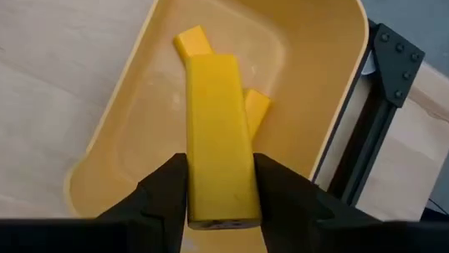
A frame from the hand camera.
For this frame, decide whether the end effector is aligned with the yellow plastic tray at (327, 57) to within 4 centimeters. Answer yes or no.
no
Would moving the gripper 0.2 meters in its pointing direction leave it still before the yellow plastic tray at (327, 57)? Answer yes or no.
no
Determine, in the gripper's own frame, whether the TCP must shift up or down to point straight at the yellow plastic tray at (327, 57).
up
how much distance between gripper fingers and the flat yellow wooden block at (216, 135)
about 0.7 inches
